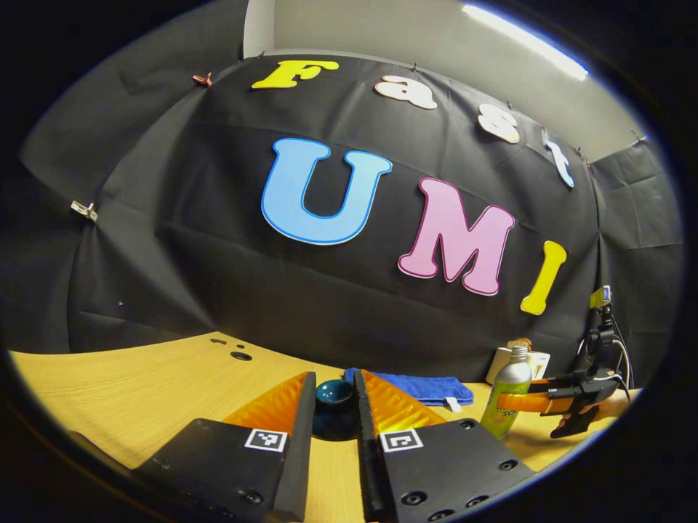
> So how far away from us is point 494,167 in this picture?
~71.5 cm
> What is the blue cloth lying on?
The blue cloth is lying on the wooden table.
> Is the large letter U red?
No, the large letter U is light blue.
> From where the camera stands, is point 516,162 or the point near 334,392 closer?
the point near 334,392
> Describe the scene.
A fisheye view shows a gripper with black and orange fingers around a dark teal round object over a light wooden table. A blue cloth, a green bottle and a second gripper with orange fingers are on the right. Behind them, colorful letters hang on a black fabric backdrop.
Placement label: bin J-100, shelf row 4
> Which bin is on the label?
Bin J-100
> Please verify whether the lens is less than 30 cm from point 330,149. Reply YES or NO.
NO
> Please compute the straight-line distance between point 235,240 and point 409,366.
~65.3 cm
